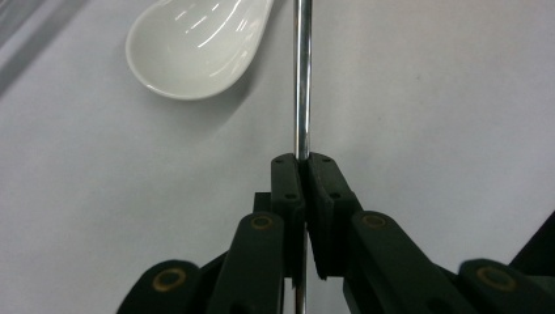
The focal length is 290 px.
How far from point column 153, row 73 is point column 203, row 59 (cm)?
It comes to 2.5 cm.
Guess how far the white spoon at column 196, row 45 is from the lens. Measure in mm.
It's about 123 mm away.
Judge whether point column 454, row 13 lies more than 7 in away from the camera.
no
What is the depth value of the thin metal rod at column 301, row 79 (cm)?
The thin metal rod at column 301, row 79 sits about 8.7 cm away.
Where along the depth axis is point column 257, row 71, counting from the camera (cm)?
It's 12.5 cm away.
